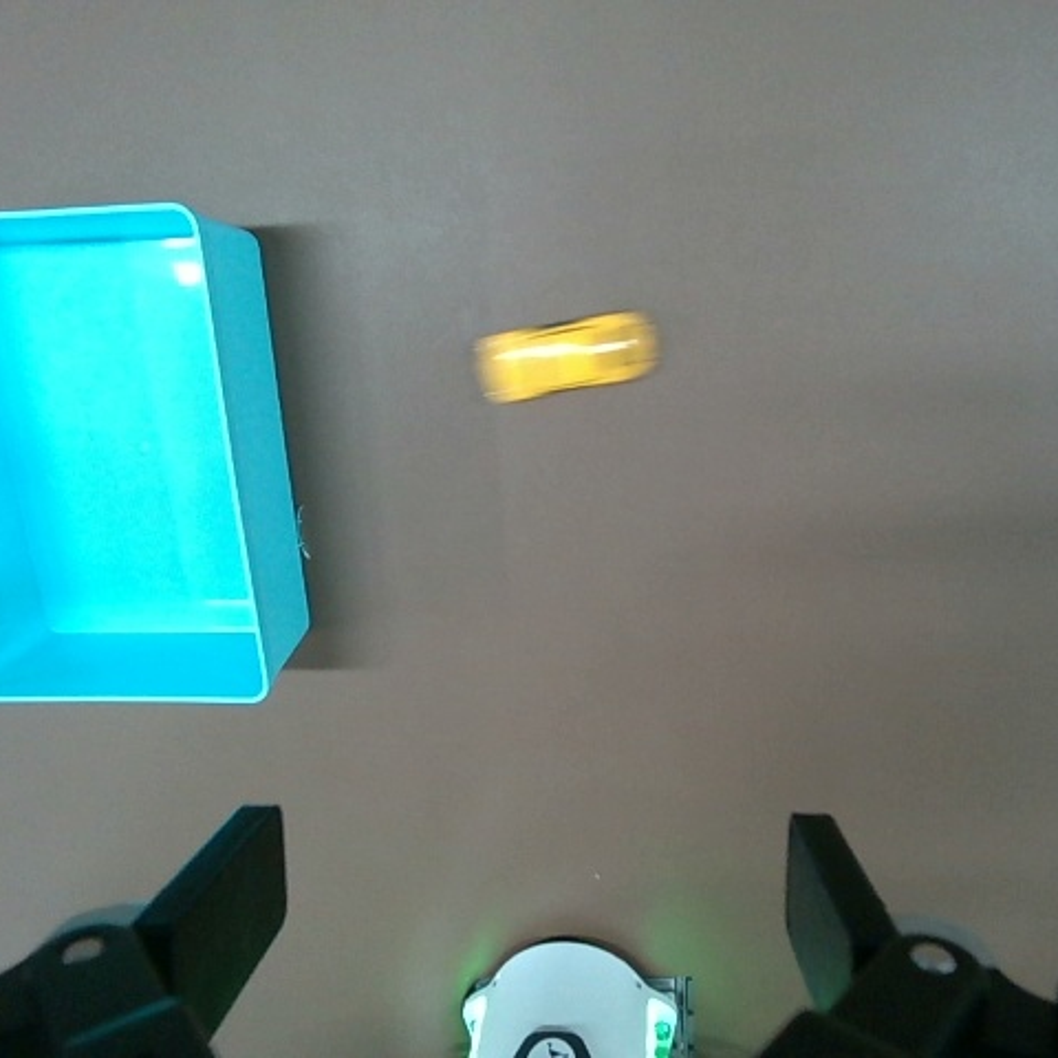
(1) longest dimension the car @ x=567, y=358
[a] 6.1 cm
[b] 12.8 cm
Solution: b
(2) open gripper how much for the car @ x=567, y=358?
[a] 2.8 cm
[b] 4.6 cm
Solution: b
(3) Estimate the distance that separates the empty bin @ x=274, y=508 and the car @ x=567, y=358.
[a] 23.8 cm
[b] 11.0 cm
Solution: a
